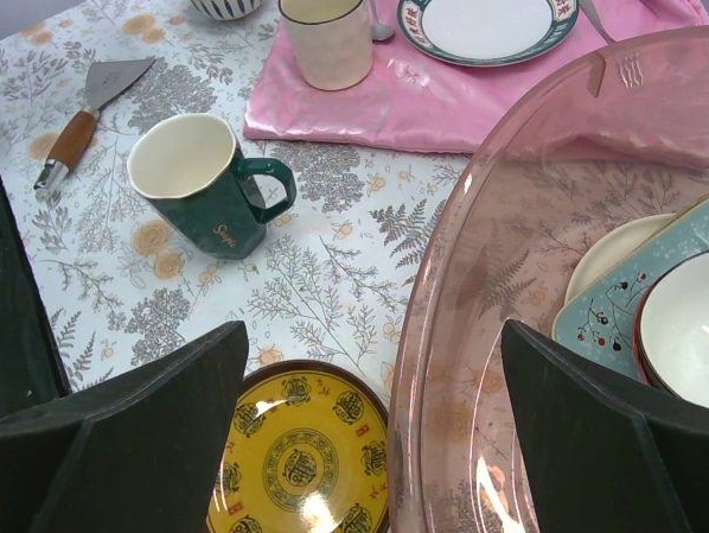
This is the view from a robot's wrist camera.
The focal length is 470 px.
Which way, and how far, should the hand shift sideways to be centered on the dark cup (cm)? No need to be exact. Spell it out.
left by fourteen centimetres

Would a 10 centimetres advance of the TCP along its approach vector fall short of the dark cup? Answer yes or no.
yes

